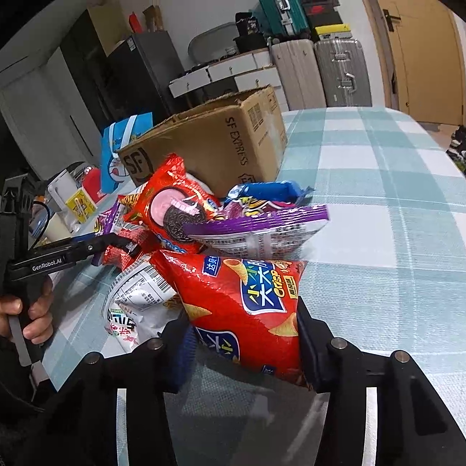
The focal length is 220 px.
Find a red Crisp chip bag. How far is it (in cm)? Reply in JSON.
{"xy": [240, 306], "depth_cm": 8.9}
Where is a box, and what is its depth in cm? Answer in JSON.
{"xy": [230, 141], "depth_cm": 19.4}
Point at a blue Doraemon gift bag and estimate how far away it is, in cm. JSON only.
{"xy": [119, 134], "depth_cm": 57.4}
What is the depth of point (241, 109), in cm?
16.7
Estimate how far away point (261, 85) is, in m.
1.424
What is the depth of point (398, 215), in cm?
16.4
